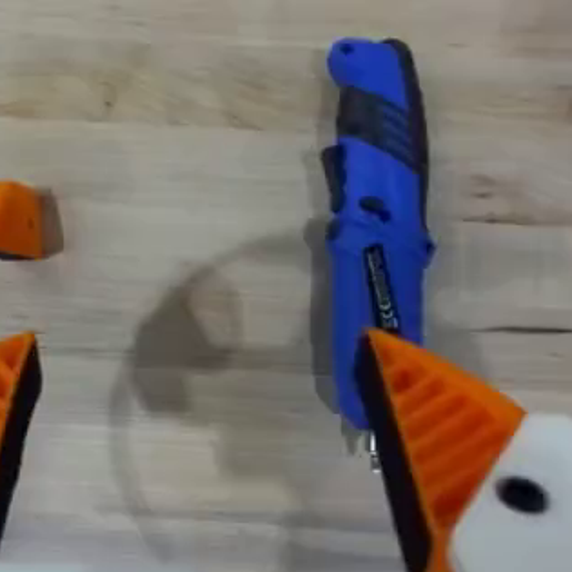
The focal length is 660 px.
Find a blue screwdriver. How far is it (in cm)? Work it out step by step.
Position in the image: (374, 162)
Edges: (328, 236), (427, 231)
Span in pixels = sqrt((427 - 328)**2 + (236 - 231)**2) = 99 px
Real span ~ 5.0 cm
Distance = focal length * real span / span in pixels = 660 * 5.0 / 99 = 33.3 cm
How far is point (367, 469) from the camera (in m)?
0.380
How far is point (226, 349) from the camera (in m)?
0.384
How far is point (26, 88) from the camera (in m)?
0.387
